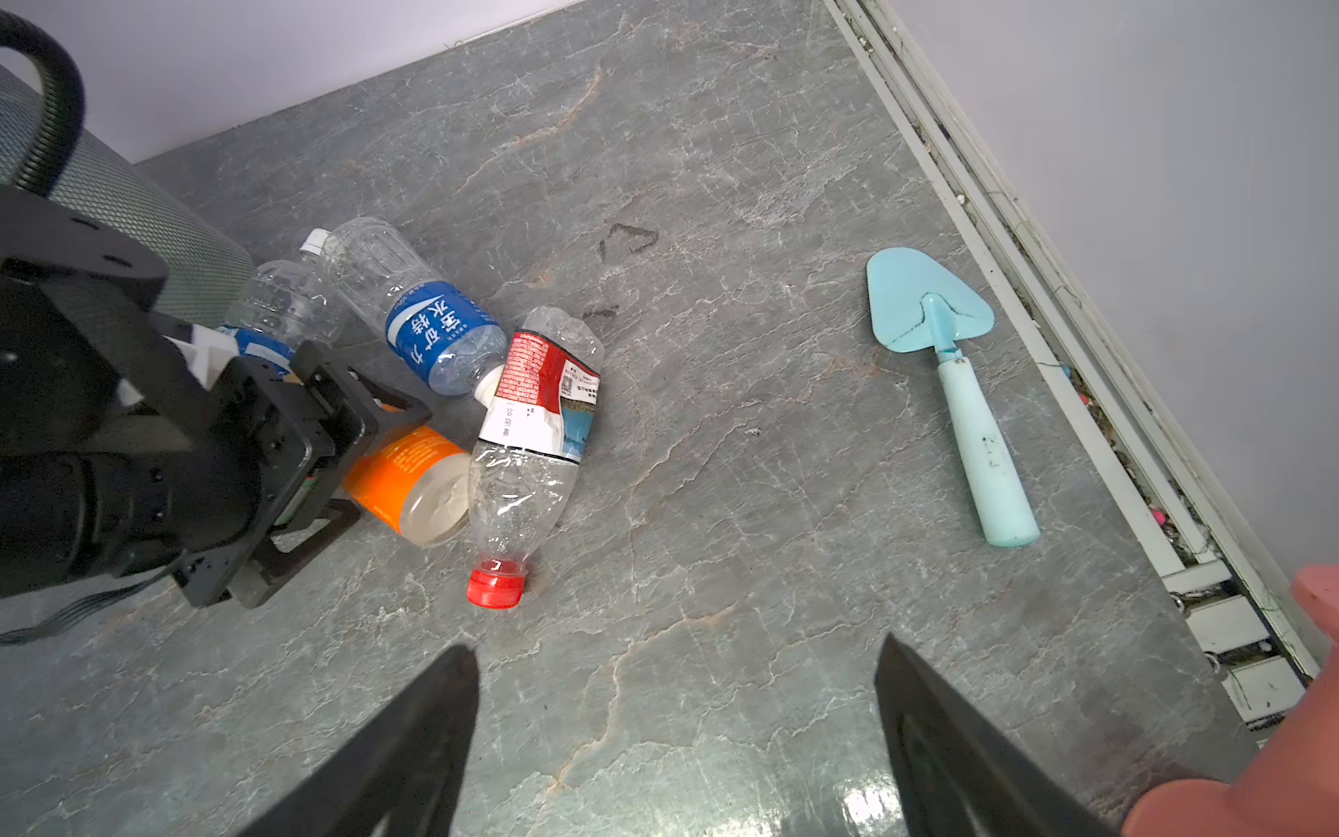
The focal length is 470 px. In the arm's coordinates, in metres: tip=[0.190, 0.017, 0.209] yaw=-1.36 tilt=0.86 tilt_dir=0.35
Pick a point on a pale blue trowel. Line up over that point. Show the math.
Pale blue trowel: at (927, 309)
Going straight down, the gripper lands at: (725, 626)
Gap right in the image ≈ 0.135 m
Gap up in the image ≈ 0.169 m
Image right, in the arm's axes = (cos(yaw), sin(yaw)) = (cos(-1.36), sin(-1.36)) = (0.209, -0.978)
Image up, in the arm's axes = (-sin(yaw), cos(yaw)) = (0.978, 0.209)
Move = gap right * image right + gap up * image up = 0.135 * (0.209, -0.978) + 0.169 * (0.978, 0.209) = (0.193, -0.097) m
Goal = tip + move = (0.190, 0.017) + (0.193, -0.097) = (0.383, -0.080) m
Distance to move = sqrt(0.193^2 + (-0.097)^2) = 0.216 m
Lined up before moving (within 0.02 m)? 0.216 >= 0.02, so no
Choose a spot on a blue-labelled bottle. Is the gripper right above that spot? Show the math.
Blue-labelled bottle: at (434, 326)
Going straight down, the gripper lands at: (725, 626)
Gap right in the image ≈ -0.177 m
Gap up in the image ≈ 0.171 m
Image right, in the arm's axes = (cos(yaw), sin(yaw)) = (cos(-1.36), sin(-1.36)) = (0.209, -0.978)
Image up, in the arm's axes = (-sin(yaw), cos(yaw)) = (0.978, 0.209)
Move = gap right * image right + gap up * image up = -0.177 * (0.209, -0.978) + 0.171 * (0.978, 0.209) = (0.130, 0.209) m
Goal = tip + move = (0.190, 0.017) + (0.130, 0.209) = (0.320, 0.226) m
Distance to move = sqrt(0.130^2 + 0.209^2) = 0.246 m
Lined up (within 0.02 m)? 0.246 >= 0.02, so no
